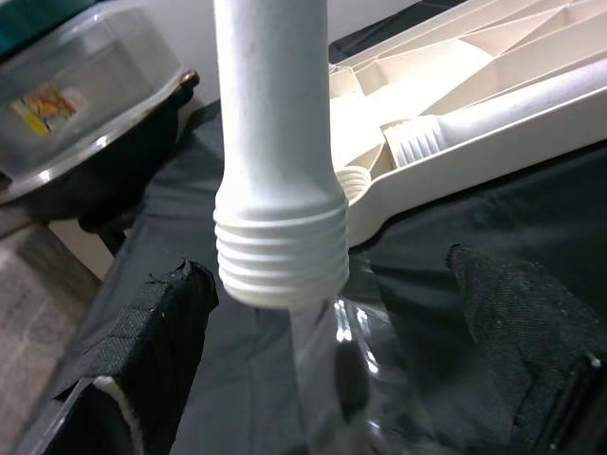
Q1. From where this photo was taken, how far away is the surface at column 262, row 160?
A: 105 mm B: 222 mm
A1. A

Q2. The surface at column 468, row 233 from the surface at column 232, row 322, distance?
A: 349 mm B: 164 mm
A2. B

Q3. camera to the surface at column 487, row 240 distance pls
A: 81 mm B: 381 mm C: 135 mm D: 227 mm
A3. D

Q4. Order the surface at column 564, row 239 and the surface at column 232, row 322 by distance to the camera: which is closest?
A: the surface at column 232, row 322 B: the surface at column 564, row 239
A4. B

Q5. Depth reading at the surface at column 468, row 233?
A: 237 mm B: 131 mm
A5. A

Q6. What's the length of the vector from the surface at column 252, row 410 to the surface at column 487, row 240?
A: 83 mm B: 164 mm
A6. B

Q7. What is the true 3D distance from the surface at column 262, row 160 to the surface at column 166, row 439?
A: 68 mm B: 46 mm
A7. A

